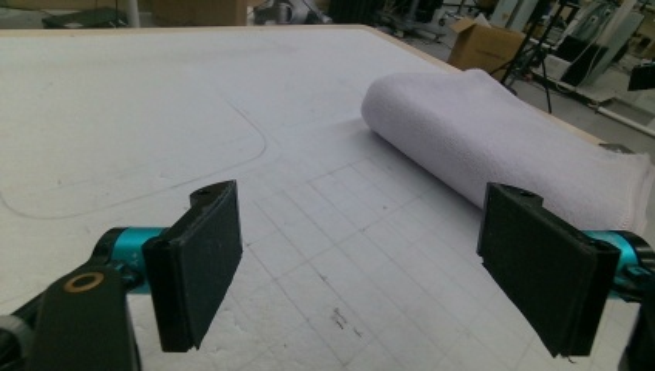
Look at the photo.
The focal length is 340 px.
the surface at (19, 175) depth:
168 millimetres.
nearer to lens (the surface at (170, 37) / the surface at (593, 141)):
The surface at (170, 37).
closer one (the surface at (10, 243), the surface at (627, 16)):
The surface at (10, 243).
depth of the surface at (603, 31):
2643 millimetres.
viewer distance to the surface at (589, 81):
2794 millimetres.
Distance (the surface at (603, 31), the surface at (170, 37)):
3456 millimetres.
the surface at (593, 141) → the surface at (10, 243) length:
568 millimetres.
